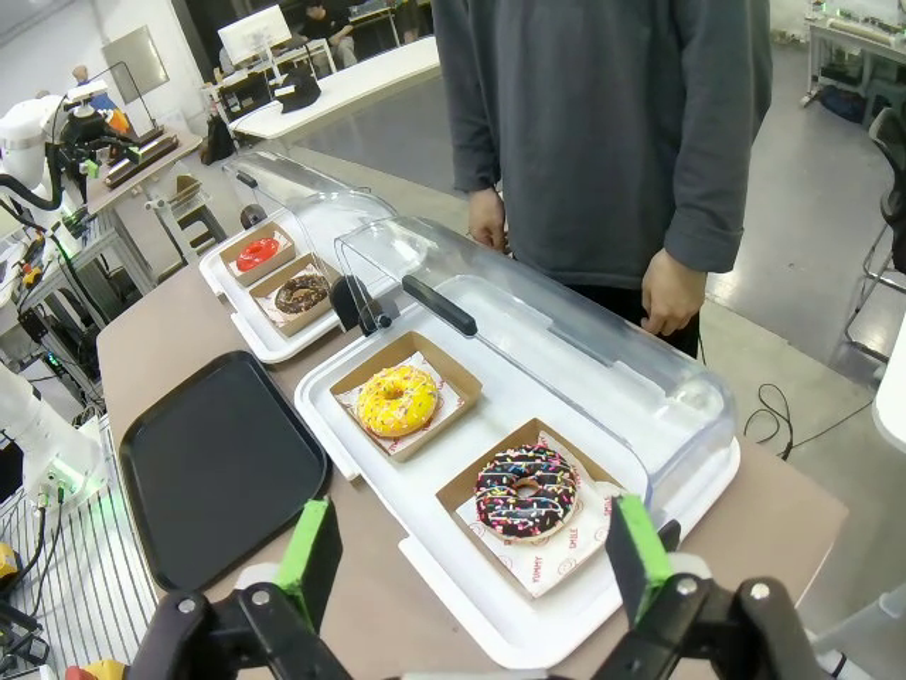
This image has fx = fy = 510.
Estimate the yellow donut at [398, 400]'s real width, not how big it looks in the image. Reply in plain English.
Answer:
Width-wise, the yellow donut at [398, 400] comes in at 9.2cm.
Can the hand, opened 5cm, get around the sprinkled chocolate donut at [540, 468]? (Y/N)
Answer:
N
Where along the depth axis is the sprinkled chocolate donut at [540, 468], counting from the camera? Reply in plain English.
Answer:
The distance between the lens and the sprinkled chocolate donut at [540, 468] is 45.1cm.
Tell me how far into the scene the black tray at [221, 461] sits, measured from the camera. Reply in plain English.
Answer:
The camera sees the black tray at [221, 461] at a depth of 60.2cm.
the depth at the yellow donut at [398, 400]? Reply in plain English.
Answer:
From the lens, the yellow donut at [398, 400] is about 55.4cm away.
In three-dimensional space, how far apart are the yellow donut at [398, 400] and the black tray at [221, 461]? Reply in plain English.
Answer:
The distance from the yellow donut at [398, 400] to the black tray at [221, 461] is 25.9cm.
